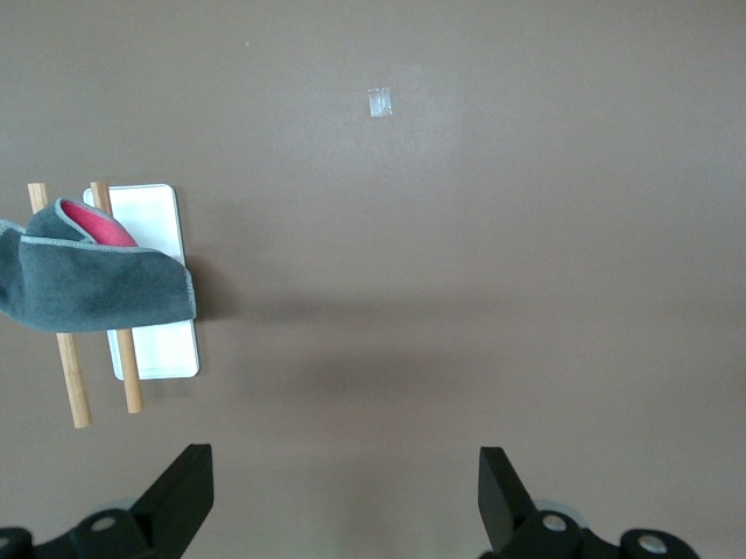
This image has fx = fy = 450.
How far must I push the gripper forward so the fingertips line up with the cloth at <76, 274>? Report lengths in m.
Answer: 0.256
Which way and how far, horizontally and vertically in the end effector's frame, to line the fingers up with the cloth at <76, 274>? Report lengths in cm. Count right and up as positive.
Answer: -26.9, 5.0
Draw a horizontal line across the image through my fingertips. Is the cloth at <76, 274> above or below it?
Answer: above
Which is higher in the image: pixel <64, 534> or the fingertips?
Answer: the fingertips
